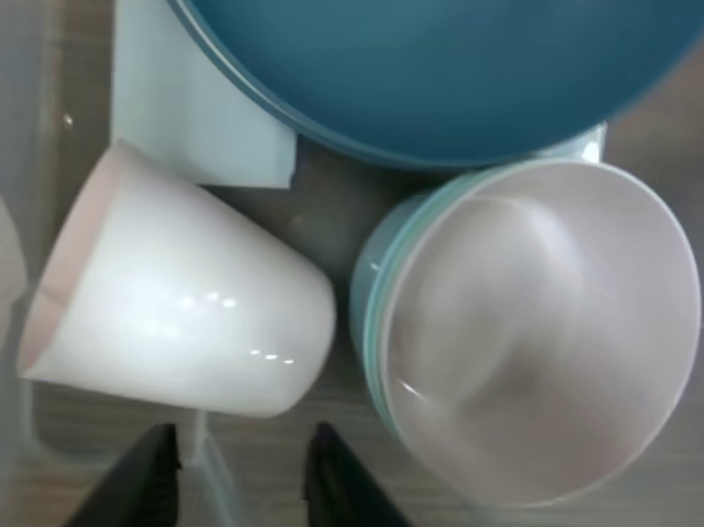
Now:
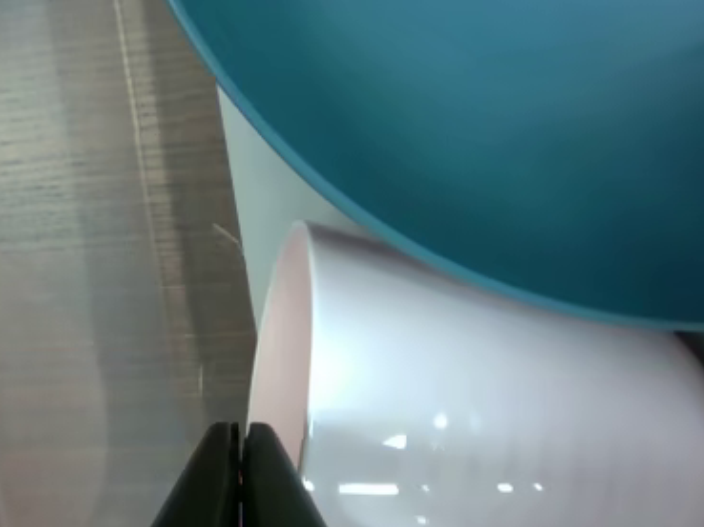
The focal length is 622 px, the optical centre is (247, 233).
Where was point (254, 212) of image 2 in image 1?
[125, 79]
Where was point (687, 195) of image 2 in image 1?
[402, 105]
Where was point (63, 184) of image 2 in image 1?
out of view
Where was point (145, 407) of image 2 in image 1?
[6, 218]
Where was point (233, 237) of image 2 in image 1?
[105, 95]
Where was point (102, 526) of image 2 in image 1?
out of view
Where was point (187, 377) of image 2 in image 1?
[47, 198]
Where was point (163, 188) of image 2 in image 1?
[57, 44]
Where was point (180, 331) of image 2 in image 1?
[48, 160]
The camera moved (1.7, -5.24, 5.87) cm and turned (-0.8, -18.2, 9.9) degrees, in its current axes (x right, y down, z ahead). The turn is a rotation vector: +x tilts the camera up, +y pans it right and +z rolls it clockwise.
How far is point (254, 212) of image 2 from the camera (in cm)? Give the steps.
In image 1: (125, 79)
Lens distortion: small
Corrected for the turn = (125, 79) rotated by (0.8, 18.2, -9.9) degrees = (298, 79)
Shift in y = 79 - 212 = -133 px
Pixels from centre = 79 - 233 = -154 px
Depth = (focal length · move down - pixels from centre · move ahead) / shift = (622 · (-5.24) - (-154) · 5.87) / (-133) = (-3259.28 - (-903.98)) / (-133) = -2355.3 / (-133) = 17.7 cm
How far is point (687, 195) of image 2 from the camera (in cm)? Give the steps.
In image 1: (402, 105)
Lens distortion: small
Corrected for the turn = (402, 105) rotated by (0.8, 18.2, -9.9) degrees = (608, 30)
Shift in y = 30 - 195 = -165 px
Pixels from centre = 30 - 233 = -203 px
Depth = (focal length · move down - pixels from centre · move ahead) / shift = (622 · (-5.24) - (-203) · 5.87) / (-165) = (-3259.28 - (-1191.61)) / (-165) = -2067.67 / (-165) = 12.5 cm
